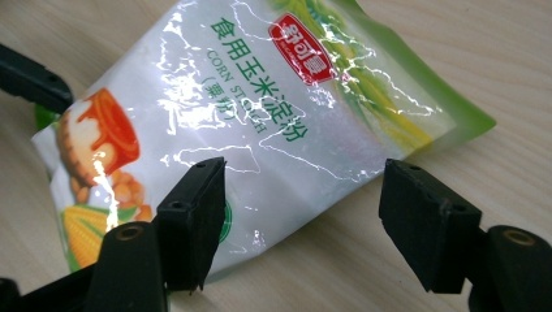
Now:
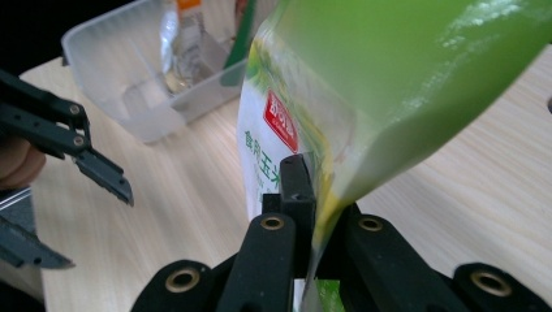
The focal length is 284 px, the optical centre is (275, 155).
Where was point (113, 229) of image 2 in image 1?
out of view
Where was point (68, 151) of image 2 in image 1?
moved
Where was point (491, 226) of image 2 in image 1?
[411, 41]
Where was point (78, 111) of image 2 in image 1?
moved
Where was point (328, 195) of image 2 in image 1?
moved
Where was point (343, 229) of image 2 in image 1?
on the gripper
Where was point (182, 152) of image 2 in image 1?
out of view
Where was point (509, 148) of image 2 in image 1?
out of view
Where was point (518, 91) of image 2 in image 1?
out of view
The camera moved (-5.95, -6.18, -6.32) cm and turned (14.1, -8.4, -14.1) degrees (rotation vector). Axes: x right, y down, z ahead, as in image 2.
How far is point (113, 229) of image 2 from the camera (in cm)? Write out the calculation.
Match in image 1: out of view, so can't triangulate
Estimated depth ≈ 27.9 cm
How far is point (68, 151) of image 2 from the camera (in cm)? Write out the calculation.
Match in image 1: it moved, so can't triangulate
Estimated depth ≈ 17.6 cm
